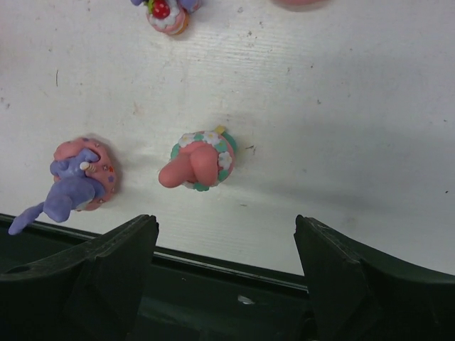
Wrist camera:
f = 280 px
The side offset from the fingertips to the strawberry near [161, 11] works out to 1.6 inches left.
The gap between the jaw tips and the pink toy near [202, 156] is about 1.4 inches.
Only counting the approach direction, the strawberry near [161, 11] is forward of the fingertip plane by 4.6 inches.
